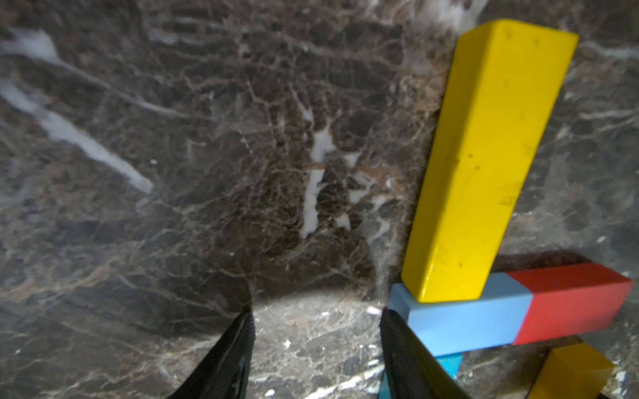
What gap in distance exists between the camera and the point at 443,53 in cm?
7.3

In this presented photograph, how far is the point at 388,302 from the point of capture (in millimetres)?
104

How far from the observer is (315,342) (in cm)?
10.4

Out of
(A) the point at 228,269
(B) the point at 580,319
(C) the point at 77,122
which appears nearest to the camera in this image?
(C) the point at 77,122

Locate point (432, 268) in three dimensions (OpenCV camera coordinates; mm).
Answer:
(44, 26, 83)

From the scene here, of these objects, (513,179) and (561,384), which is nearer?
(513,179)

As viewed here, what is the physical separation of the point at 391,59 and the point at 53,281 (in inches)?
5.16

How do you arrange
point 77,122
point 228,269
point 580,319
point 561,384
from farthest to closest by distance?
1. point 561,384
2. point 580,319
3. point 228,269
4. point 77,122

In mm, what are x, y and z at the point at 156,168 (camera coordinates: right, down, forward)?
(-49, -7, 69)

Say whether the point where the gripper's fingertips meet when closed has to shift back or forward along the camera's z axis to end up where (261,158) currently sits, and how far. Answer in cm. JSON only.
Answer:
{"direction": "back", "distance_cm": 2.2}

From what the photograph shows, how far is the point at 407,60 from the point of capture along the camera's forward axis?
0.07 m

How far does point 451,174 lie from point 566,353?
161mm

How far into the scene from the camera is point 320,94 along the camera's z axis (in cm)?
7.0

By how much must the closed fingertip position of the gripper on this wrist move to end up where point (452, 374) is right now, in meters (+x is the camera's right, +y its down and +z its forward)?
(0.066, 0.030, 0.010)

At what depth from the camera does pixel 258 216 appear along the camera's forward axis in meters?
0.08

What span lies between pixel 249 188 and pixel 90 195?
0.155 ft

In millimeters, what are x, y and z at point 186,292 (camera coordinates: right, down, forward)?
(-48, 35, 85)

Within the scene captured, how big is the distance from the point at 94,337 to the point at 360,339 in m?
0.11

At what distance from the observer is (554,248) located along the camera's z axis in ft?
0.36

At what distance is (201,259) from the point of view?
81mm

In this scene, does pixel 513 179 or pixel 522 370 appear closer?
pixel 513 179

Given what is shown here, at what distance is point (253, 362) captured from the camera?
0.334 ft

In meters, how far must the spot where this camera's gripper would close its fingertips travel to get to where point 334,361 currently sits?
0.03

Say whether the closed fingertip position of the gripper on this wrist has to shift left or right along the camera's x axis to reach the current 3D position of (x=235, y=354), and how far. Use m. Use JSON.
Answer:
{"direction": "left", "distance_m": 0.026}

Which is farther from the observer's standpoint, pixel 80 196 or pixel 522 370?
pixel 522 370

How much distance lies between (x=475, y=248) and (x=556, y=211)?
0.06 metres
